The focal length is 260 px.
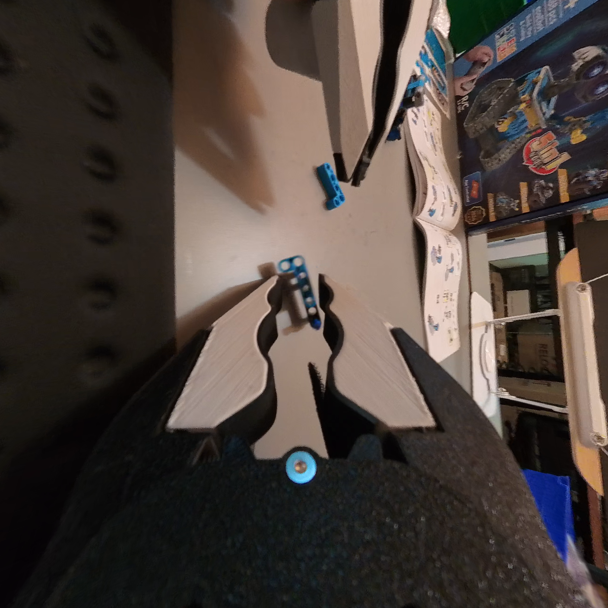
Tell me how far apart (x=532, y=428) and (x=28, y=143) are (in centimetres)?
265.4

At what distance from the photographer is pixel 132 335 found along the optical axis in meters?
0.089

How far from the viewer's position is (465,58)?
0.457 meters

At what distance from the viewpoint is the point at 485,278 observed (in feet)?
1.825

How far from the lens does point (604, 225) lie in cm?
36.1

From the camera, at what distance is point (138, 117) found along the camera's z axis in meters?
0.094

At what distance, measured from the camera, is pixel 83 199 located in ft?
0.267

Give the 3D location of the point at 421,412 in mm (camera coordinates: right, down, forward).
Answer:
(30, 28, 66)

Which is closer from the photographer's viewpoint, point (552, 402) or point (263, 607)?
point (263, 607)

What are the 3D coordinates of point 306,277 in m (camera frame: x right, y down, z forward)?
(0.001, -0.015, 0.147)

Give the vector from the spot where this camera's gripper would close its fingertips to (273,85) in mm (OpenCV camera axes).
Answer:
(-19, -128, 15)

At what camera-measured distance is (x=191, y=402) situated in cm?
6.8

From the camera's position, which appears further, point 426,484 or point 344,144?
point 344,144

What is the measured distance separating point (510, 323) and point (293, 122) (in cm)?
478.0

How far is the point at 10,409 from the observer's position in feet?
0.223

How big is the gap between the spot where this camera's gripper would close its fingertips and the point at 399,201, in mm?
199

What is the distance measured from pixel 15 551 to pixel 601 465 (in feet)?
1.716

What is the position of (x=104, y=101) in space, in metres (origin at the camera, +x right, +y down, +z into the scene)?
(-0.068, -0.069, 0.087)

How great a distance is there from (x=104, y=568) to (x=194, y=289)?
9.9 centimetres

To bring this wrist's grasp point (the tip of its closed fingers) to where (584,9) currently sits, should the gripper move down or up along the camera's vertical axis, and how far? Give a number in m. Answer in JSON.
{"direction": "up", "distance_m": 0.382}

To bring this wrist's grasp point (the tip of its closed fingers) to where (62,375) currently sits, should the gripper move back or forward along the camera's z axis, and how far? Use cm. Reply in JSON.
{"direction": "back", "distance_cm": 7.7}

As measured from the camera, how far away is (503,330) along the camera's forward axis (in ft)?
12.154

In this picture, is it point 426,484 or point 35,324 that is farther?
point 35,324

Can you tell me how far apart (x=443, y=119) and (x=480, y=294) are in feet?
1.069

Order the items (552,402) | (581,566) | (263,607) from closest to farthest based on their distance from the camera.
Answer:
1. (263,607)
2. (581,566)
3. (552,402)

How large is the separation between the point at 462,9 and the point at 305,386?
64.9 cm

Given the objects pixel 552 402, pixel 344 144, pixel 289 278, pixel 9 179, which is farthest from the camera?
pixel 552 402
